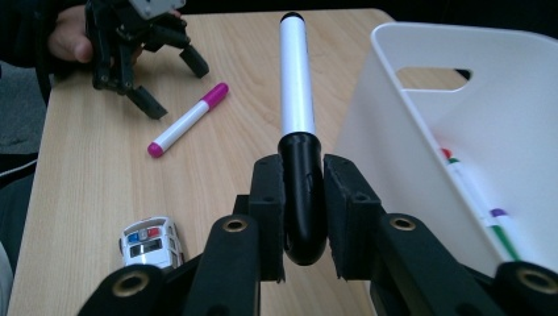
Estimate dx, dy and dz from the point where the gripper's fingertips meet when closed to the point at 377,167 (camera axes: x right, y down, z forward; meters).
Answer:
(0.060, 0.000, 0.086)

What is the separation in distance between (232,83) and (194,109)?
0.085 m

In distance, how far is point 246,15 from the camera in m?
0.522

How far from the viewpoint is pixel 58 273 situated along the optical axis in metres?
0.215

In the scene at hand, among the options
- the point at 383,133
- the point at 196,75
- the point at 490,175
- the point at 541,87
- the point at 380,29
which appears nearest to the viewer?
the point at 383,133

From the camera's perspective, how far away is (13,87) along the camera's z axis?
3.826 ft

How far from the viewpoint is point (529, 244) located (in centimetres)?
26.2

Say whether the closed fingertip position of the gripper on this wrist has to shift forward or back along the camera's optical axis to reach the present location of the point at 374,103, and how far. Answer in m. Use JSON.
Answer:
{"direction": "forward", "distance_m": 0.085}

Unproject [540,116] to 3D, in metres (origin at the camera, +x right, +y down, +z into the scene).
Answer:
(0.232, -0.037, 0.252)

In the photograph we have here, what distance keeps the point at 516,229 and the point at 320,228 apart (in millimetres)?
283

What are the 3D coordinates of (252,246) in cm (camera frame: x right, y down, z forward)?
(-0.6, 2.0, 6.3)

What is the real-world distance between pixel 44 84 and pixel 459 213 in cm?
42.2

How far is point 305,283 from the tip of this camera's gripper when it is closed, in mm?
156

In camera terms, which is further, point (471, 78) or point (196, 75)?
point (196, 75)

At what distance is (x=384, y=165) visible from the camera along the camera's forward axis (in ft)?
0.611

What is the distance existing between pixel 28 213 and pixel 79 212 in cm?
3.9

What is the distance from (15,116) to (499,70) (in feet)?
4.754

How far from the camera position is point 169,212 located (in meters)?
0.258

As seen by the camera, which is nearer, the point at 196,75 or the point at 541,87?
the point at 541,87

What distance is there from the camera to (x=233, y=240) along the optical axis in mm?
65

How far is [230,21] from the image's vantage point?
49.8 cm

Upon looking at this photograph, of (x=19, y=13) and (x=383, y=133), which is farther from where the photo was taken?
(x=19, y=13)

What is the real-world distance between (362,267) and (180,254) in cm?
17.9

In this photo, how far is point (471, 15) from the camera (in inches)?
50.18

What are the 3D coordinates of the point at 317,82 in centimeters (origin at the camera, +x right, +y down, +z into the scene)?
(5.7, -11.0, 41.5)

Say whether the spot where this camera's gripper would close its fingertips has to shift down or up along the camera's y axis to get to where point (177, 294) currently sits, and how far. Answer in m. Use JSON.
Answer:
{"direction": "down", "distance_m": 0.024}

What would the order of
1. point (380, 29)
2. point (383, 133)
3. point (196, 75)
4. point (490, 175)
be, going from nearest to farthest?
point (383, 133)
point (380, 29)
point (490, 175)
point (196, 75)
